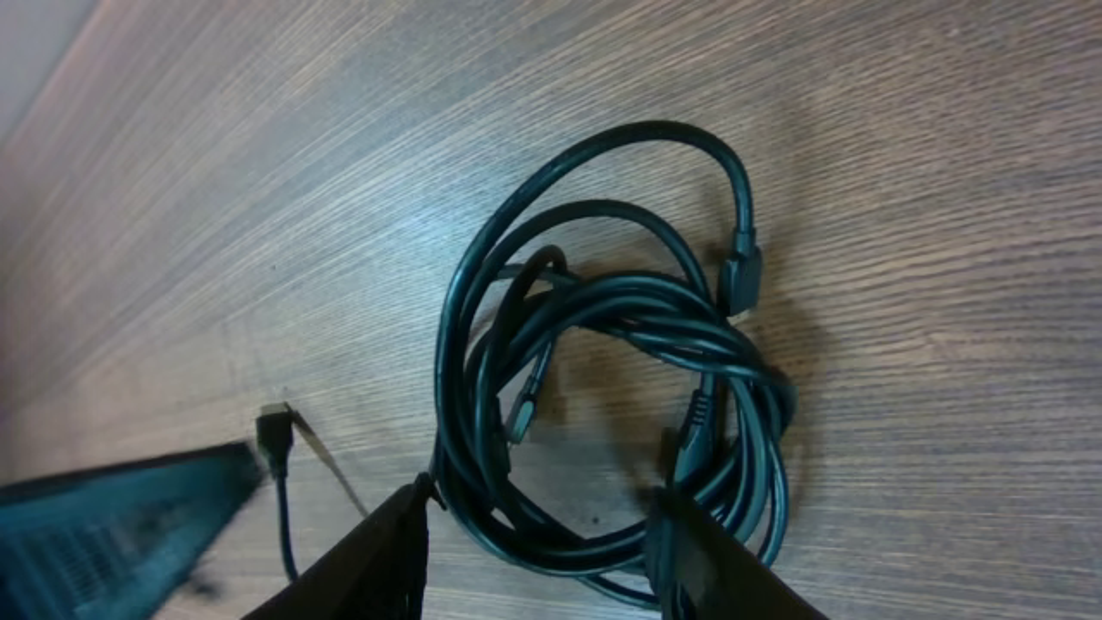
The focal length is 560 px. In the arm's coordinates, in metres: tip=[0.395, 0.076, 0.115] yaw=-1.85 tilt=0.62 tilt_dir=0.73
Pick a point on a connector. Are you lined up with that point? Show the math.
Connector: at (741, 272)
Where the gripper would land, going straight down: (719, 380)
Offset right in the image ≈ 0.006 m
Offset up in the image ≈ 0.037 m
Image right, in the arm's axes = (cos(yaw), sin(yaw)) = (cos(-1.85), sin(-1.85)) = (-0.276, -0.961)
Image up, in the arm's axes = (-sin(yaw), cos(yaw)) = (0.961, -0.276)
Move = offset right · image right + offset up · image up = 0.006 · (-0.276, -0.961) + 0.037 · (0.961, -0.276) = (0.034, -0.016) m
Target = tip + move = (0.395, 0.076) + (0.034, -0.016) = (0.429, 0.060) m
Distance to move = √(0.034² + (-0.016)²) = 0.038 m
Lined up (within 0.02 m)? 0.038 ≥ 0.02, so no
